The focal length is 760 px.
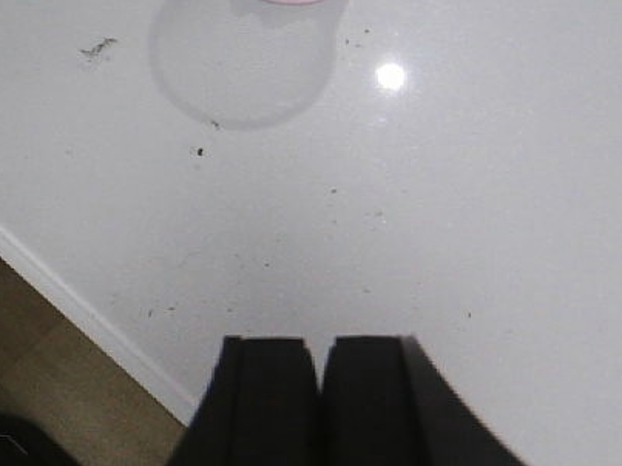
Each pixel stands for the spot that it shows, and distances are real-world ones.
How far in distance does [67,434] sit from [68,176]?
722mm

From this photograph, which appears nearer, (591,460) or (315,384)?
(315,384)

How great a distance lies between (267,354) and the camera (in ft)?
0.362

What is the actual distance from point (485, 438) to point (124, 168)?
285mm

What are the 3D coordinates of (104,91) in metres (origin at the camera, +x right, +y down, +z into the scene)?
(-0.099, -0.068, 0.361)

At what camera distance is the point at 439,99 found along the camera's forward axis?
14.74 inches

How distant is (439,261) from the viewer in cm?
34.5

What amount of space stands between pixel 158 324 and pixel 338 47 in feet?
0.538

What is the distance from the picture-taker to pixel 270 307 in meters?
0.332

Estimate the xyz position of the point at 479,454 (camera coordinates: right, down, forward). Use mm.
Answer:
(19, 24, 86)

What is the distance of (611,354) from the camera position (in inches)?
13.28

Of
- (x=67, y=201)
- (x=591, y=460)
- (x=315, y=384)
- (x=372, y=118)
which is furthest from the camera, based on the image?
(x=372, y=118)

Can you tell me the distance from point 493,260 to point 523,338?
0.037m

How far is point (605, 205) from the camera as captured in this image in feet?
1.186

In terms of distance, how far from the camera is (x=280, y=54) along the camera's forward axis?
1.234 ft

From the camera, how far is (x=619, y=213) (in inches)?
14.19

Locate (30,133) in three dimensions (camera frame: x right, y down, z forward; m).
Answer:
(-0.130, -0.046, 0.351)

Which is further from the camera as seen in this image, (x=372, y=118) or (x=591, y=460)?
(x=372, y=118)

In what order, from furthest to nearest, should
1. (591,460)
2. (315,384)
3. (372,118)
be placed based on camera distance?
(372,118) → (591,460) → (315,384)

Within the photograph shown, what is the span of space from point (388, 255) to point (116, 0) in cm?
18.8

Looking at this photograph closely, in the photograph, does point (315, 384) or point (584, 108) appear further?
point (584, 108)

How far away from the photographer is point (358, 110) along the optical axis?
369 millimetres

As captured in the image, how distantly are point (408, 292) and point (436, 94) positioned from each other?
0.339ft
